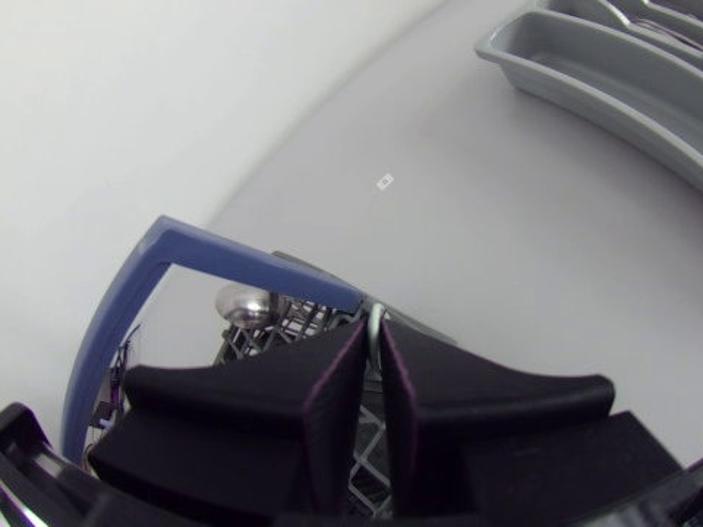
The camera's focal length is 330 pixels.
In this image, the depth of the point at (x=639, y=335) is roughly 14.6cm.
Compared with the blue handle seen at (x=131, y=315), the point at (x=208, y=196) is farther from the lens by 49.4cm.
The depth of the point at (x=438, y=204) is 28.7cm.
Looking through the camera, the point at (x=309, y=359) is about 6.8cm away.
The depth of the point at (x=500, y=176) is 25.6cm.
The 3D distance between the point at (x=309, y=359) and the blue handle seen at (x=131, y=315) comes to 6.4cm.
